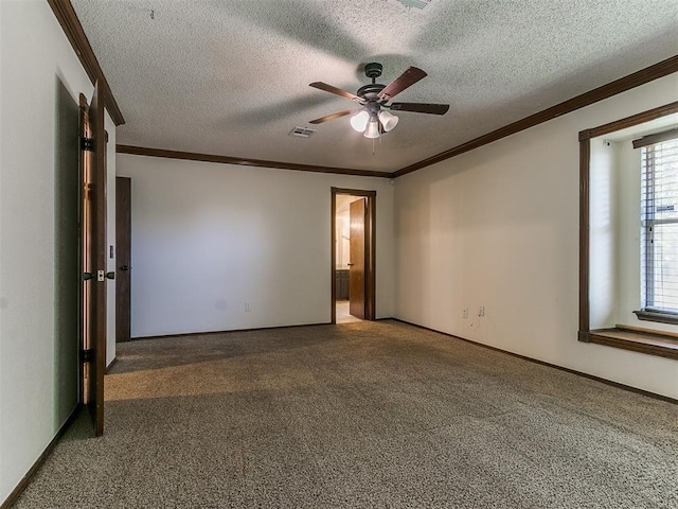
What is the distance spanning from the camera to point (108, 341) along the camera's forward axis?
139 inches

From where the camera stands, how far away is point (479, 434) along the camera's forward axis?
221 cm

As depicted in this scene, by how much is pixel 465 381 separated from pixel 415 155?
10.6 ft

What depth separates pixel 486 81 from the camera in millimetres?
2984

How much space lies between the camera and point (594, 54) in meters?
2.59

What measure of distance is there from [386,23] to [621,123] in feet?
7.32

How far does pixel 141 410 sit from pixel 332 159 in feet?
13.2

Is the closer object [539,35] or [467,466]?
[467,466]

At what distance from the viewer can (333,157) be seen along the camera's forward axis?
17.2 ft

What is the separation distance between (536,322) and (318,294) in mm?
3180

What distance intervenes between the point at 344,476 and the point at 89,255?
2173 mm

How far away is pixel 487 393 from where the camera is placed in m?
2.86

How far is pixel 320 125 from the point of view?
398cm

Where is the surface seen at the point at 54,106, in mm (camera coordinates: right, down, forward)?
(-1665, -865, 2105)

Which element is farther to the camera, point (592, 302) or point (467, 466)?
point (592, 302)

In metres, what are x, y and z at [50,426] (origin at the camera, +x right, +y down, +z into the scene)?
(-1.61, 0.96, 2.00)

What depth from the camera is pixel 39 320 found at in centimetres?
188

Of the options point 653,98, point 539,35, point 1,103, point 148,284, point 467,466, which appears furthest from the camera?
point 148,284

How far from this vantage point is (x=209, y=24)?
7.34 ft

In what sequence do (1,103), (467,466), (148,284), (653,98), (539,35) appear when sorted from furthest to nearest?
(148,284) → (653,98) → (539,35) → (467,466) → (1,103)

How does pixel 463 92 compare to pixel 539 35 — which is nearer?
pixel 539 35

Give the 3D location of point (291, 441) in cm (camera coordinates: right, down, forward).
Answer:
(-28, 109, 210)

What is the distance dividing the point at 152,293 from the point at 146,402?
8.39 ft
